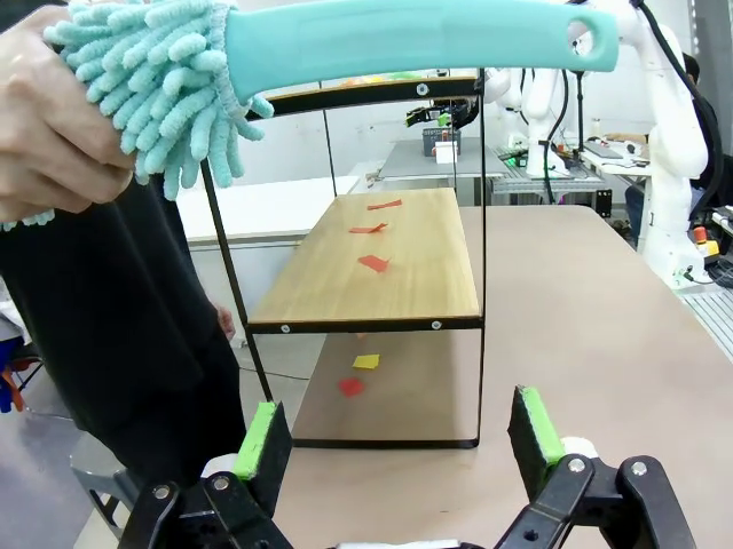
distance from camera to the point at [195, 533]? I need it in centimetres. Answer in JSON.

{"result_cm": 8.4}

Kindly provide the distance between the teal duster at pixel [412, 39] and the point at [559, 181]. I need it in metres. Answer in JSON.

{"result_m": 2.080}

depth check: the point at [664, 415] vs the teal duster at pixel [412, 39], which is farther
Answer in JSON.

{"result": "point at [664, 415]"}

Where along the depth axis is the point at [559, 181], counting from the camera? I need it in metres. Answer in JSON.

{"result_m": 1.930}

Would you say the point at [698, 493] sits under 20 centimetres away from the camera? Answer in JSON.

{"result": false}

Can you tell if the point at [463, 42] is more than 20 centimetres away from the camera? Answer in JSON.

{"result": false}

